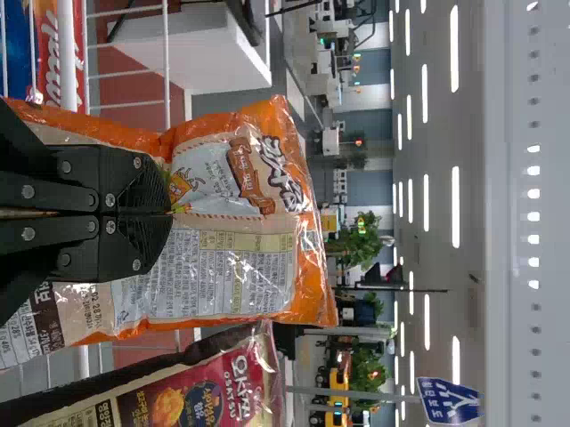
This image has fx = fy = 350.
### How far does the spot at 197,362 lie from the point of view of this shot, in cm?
26.2 cm

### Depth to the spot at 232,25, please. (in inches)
65.4 in

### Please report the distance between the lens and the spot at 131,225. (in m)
0.146 m

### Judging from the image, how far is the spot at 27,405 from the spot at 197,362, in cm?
10.4 cm

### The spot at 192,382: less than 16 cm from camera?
no

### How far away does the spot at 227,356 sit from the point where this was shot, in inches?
10.9 in

